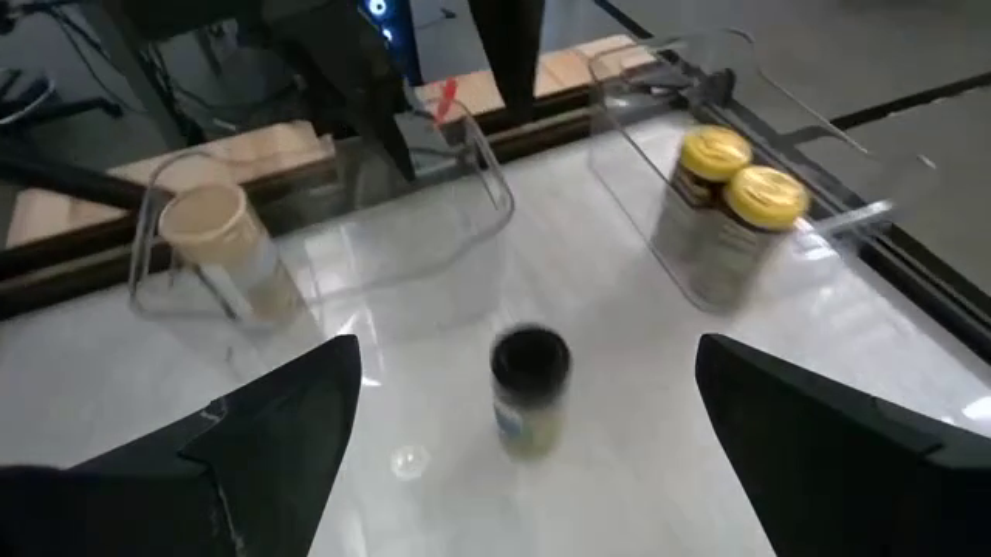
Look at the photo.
Q1. Would shifting the olive-labelled jar located at (765, 198) to the left, in the camera's view, reduce its clearance from the black-lidded jar located at (531, 355)?
A1. yes

Q2. Rotate the picture so its right edge becomes the top. Is the black-lidded jar located at (531, 355) now below or above the olive-labelled jar located at (765, 198)?
A2. below

Q3. In a NumPy image array indexed as img[row, col] with row 0 at the top, is the row index of the black-lidded jar located at (531, 355) smaller than that of the olive-labelled jar located at (765, 198)?
A3. no

